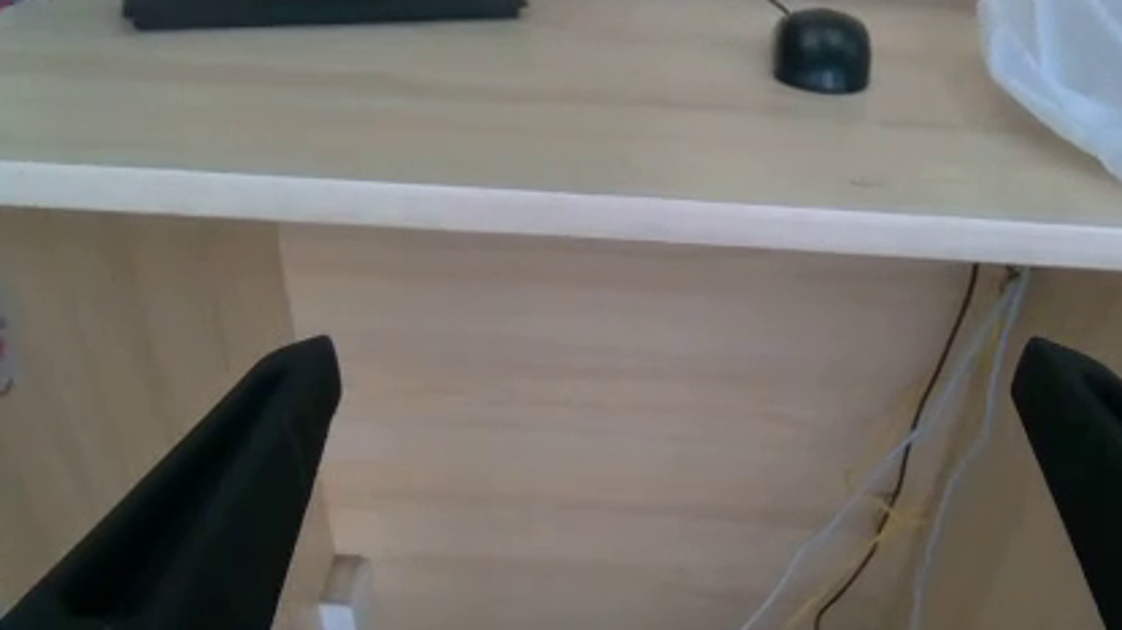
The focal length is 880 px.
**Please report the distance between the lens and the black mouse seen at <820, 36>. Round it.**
The depth is 19 in.

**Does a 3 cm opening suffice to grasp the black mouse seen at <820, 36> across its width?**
no

